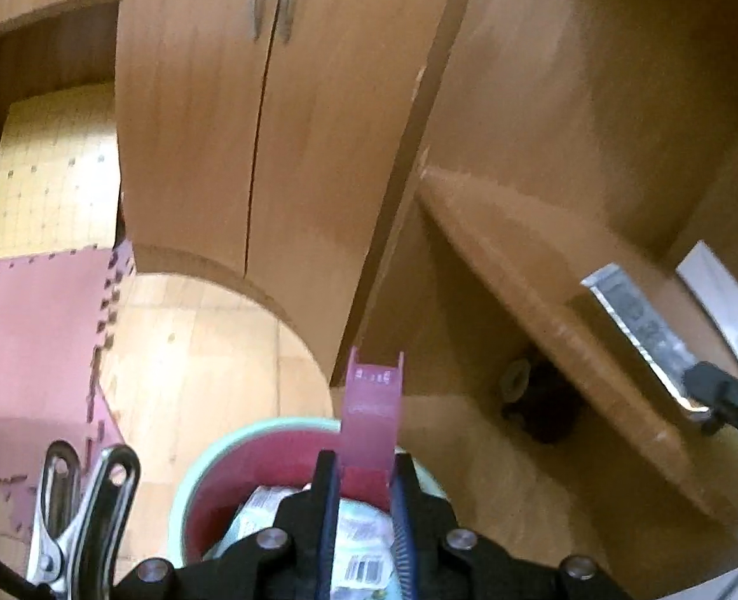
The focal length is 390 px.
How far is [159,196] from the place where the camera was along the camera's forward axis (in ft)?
1.99

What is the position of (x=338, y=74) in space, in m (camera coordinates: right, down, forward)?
(-0.032, -0.254, 0.379)

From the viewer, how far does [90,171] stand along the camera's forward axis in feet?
2.44

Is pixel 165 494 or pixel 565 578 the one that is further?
pixel 165 494

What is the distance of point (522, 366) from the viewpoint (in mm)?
497

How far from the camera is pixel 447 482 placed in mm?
455

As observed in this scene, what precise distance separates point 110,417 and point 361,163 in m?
0.54

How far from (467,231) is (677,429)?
0.605ft

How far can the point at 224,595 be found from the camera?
0.05m

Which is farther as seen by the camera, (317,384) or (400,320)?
(317,384)

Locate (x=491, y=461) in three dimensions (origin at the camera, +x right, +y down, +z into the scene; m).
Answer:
(0.174, 0.221, 0.490)

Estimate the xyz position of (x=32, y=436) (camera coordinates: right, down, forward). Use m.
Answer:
(-0.551, 0.194, 0.424)

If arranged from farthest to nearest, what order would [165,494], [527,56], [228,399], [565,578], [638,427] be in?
[228,399]
[165,494]
[527,56]
[638,427]
[565,578]

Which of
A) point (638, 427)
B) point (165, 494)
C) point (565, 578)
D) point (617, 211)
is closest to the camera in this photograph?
point (565, 578)

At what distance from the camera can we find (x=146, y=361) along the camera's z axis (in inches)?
23.90

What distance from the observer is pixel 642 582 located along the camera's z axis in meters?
0.33

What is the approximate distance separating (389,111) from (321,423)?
0.949ft

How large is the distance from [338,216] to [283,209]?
0.15 meters

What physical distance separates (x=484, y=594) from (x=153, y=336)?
2.407 ft

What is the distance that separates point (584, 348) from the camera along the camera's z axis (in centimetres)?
18.8

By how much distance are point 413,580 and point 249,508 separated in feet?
1.10

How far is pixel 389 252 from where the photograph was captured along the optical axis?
37.4cm

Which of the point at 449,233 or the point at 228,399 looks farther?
the point at 228,399
